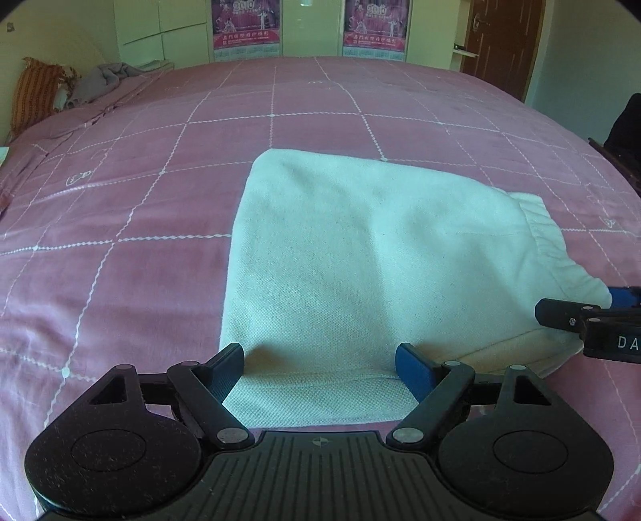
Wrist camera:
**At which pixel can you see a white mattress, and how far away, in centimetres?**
This photo doesn't show any white mattress.

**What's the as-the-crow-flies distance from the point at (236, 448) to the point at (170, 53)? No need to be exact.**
197 centimetres

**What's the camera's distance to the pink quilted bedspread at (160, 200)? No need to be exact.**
30 centimetres

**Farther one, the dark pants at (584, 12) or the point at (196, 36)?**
I can't spot any dark pants.

